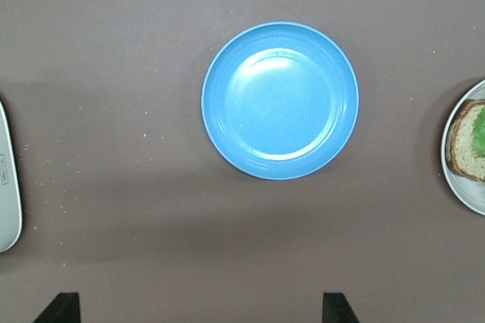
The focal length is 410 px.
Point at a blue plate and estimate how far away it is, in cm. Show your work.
Location: (281, 95)
Endpoints: (280, 22), (280, 179)
Size in pixels = 179 - 22 = 157 px
True size ≈ 20.0 cm
Depth = focal length · true size / size in pixels = 410 · 20.0 / 157 = 52.2 cm
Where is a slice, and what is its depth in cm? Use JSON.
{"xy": [466, 162], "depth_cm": 53.6}
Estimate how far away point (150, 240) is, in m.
0.566
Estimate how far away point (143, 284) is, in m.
0.575
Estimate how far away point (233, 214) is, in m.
0.563
